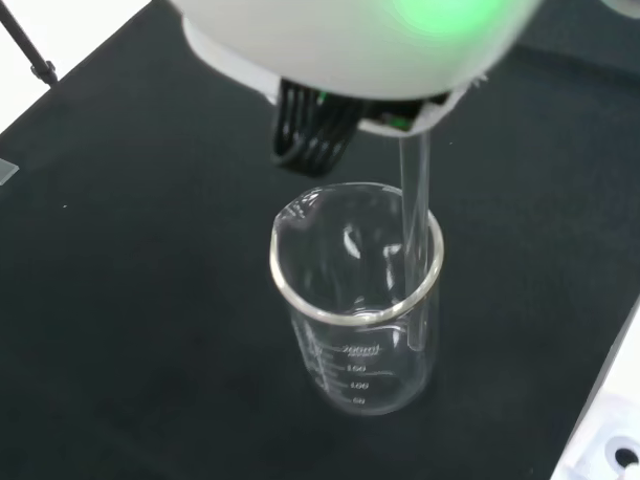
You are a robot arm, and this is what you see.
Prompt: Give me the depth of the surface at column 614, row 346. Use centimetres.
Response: Roughly 31.4cm.

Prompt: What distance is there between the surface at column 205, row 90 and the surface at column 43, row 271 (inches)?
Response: Roughly 6.9in.

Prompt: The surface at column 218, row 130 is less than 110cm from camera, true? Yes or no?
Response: Yes.

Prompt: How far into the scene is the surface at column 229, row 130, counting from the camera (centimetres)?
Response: Roughly 44.6cm.

